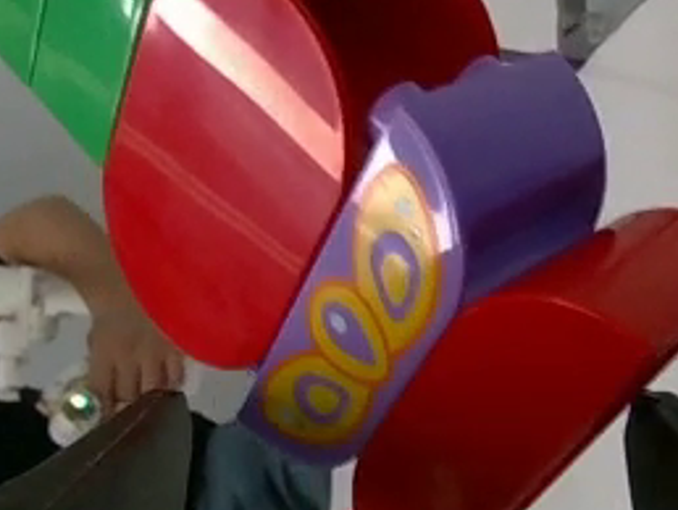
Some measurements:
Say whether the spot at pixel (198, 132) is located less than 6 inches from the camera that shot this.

yes

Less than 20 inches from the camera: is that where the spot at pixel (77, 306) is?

no

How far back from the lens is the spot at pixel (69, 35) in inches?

5.6 inches

